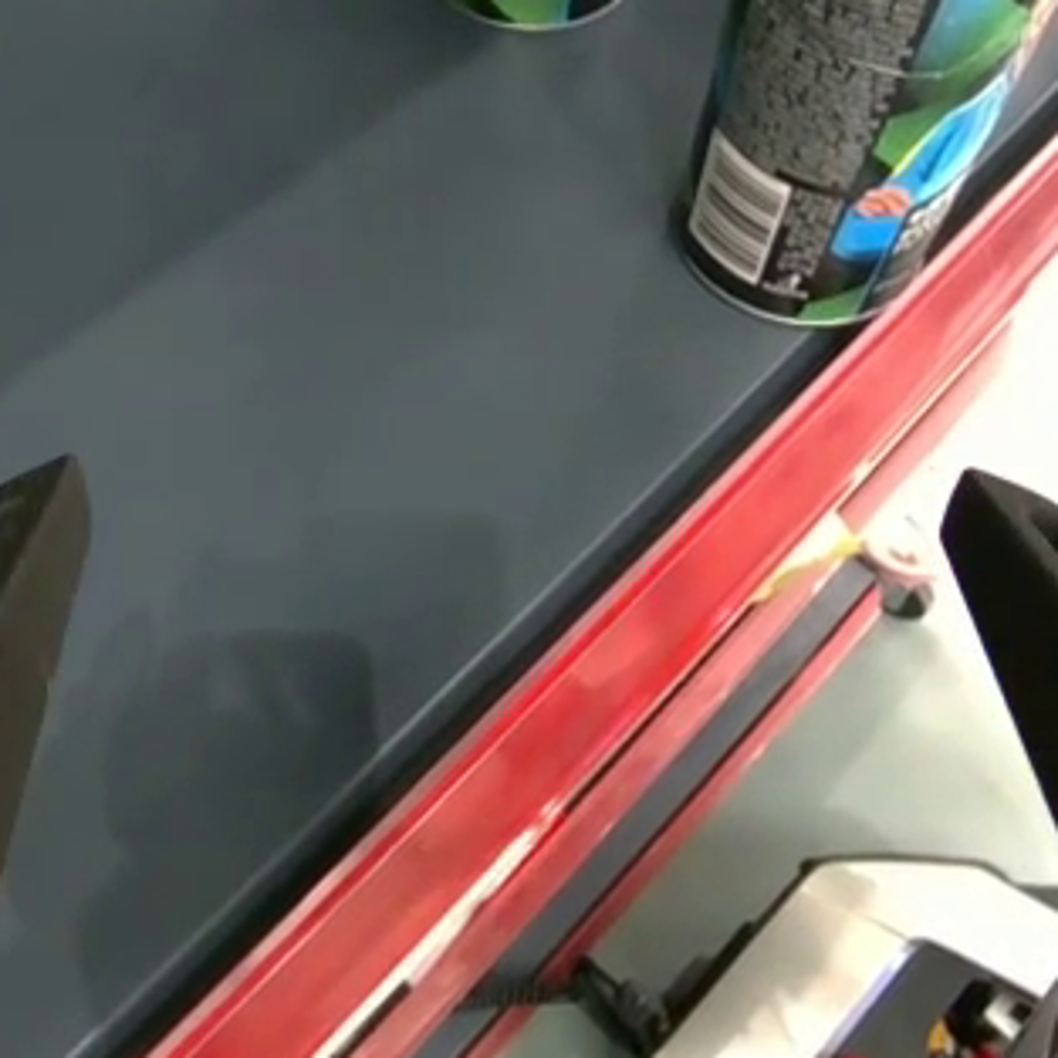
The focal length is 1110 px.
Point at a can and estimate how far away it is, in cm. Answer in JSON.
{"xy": [890, 15], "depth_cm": 21.3}
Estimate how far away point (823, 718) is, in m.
1.210
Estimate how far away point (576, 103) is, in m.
0.326
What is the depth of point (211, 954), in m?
0.219
